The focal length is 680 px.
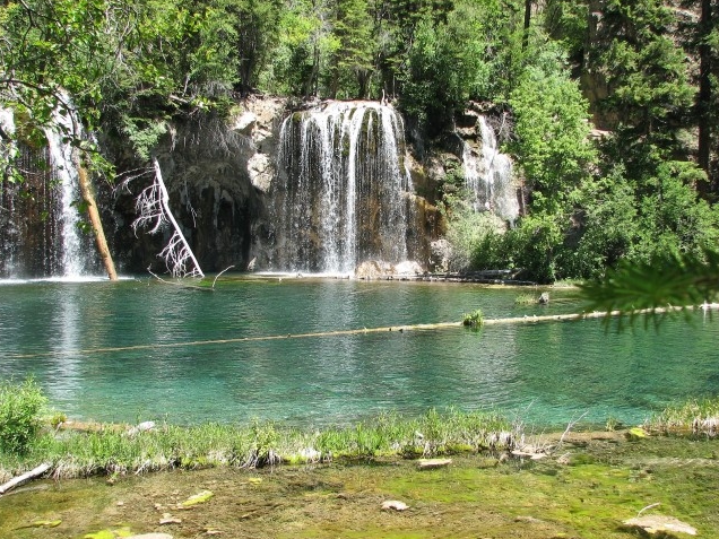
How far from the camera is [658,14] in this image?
3055 cm

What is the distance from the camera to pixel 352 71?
134 ft

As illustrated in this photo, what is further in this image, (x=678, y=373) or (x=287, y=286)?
(x=287, y=286)

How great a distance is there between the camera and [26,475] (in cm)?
639

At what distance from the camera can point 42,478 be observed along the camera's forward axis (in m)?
6.59

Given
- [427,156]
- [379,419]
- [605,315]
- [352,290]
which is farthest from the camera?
[427,156]

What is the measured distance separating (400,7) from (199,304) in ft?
86.3

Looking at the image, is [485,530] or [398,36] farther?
[398,36]

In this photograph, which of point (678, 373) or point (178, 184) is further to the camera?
point (178, 184)

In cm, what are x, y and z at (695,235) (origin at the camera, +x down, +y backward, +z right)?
(-124, -2510, 1231)

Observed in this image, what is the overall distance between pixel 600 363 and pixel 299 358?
5.95 metres

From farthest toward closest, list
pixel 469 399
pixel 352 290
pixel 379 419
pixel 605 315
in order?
pixel 352 290 → pixel 469 399 → pixel 379 419 → pixel 605 315

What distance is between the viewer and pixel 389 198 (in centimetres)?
3510

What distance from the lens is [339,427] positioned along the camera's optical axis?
29.4ft

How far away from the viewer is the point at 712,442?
7661 millimetres

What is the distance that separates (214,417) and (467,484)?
4567 mm

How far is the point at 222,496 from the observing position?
6043mm

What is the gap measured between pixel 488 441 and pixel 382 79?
3771 centimetres

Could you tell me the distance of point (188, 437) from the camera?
733 cm

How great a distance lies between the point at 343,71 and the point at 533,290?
2150cm

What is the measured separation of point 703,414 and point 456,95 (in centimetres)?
2978

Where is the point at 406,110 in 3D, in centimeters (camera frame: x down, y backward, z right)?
(-836, -3595, 246)

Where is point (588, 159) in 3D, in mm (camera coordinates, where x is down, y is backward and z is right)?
(-4616, -28848, 9635)
